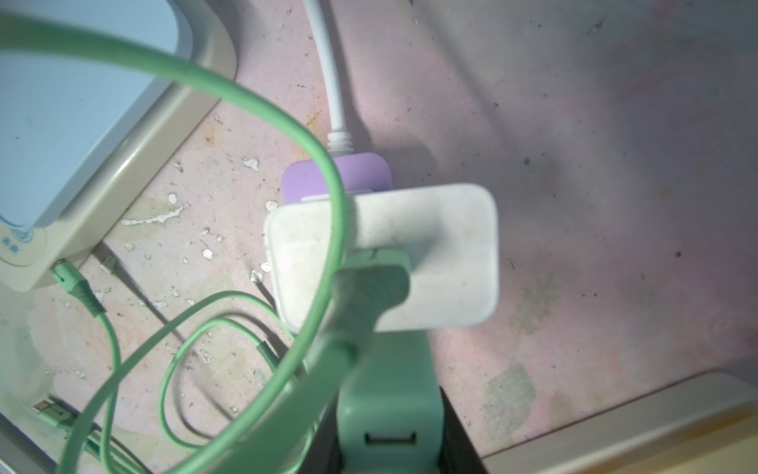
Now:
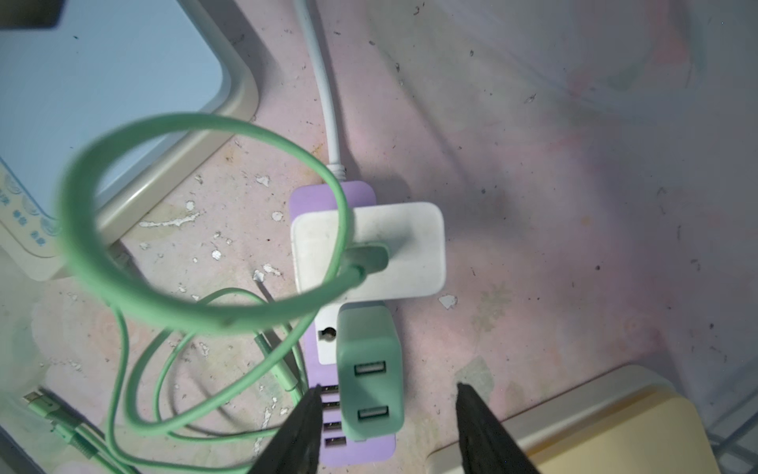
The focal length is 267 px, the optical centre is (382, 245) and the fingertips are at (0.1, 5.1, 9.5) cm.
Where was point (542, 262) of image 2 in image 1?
[602, 250]
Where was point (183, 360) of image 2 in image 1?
[185, 367]
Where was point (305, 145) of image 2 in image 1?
[298, 115]
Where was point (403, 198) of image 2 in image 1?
[424, 177]
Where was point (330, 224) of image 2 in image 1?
[320, 222]
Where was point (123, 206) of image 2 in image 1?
[92, 204]
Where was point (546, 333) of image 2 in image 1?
[603, 336]
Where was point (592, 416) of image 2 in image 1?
[663, 439]
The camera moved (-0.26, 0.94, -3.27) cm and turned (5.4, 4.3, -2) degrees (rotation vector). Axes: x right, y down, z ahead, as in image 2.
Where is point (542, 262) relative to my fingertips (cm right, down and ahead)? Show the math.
Same point in image 1: (602, 250)
Lens distortion: small
With the camera's turn undone = (602, 250) rotated by (-5.4, -4.3, 2) degrees = (571, 281)
Disparity in x = 571 − 542 = 29 px
Pixels from centre = 571 − 382 = 189 px
Depth = (focal length × move right − pixels from centre × move ahead) / disparity = (267 × (-0.26) − 189 × (-3.27)) / 29 = (-69.42 − (-618.03)) / 29 = 548.61 / 29 = 18.9 cm
Right of the camera = (x − centre x) × depth / focal length = (542 − 382) × 18.9 / 267 = 11.3 cm
Down from the camera = (y − centre y) × depth / focal length = (262 − 245) × 18.9 / 267 = 1.2 cm
From the fingertips = (right, down, depth) − fingertips = (11.3, 1.2, 18.9) − (0.1, 5.1, 9.5) = (11.2, -3.9, 9.4) cm
Between the fingers? no
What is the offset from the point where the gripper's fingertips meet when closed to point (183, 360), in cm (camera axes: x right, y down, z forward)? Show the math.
Same point in image 1: (185, 367)
Lens distortion: small
With the camera's turn undone = (185, 367) rotated by (-5.4, -4.3, 2) degrees = (136, 400)
Disparity in x = 136 − 183 = -47 px
Pixels from centre = 136 − 382 = -246 px
Depth = (focal length × move right − pixels from centre × move ahead) / disparity = (267 × (-0.26) − (-246) × (-3.27)) / (-47) = (-69.42 − 804.42) / (-47) = -873.84 / (-47) = 18.6 cm
Right of the camera ≈ -14.0 cm
Down from the camera ≈ 7.5 cm
From the fingertips = (right, down, depth) − fingertips = (-14.0, 7.5, 18.6) − (0.1, 5.1, 9.5) = (-14.1, 2.4, 9.1) cm
Between the fingers? no
